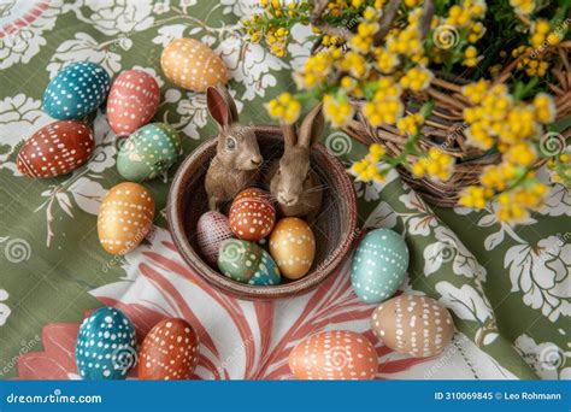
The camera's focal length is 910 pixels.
Along the camera's viewing axis, the blue polka dot egg @ 106,346 is 633 mm out.
From the viewpoint of this photo, the brown bunny figurine @ 229,151 is 647 mm away.
The true width of the blue polka dot egg @ 106,346 is 42 mm.
Edge to edge, the yellow polka dot egg @ 124,217 spans 40 mm.
The true width of the teal egg with white dot @ 378,265 is 39 mm.
Based on the photo, the length of the decorated easter egg @ 334,357 is estimated at 61 mm.
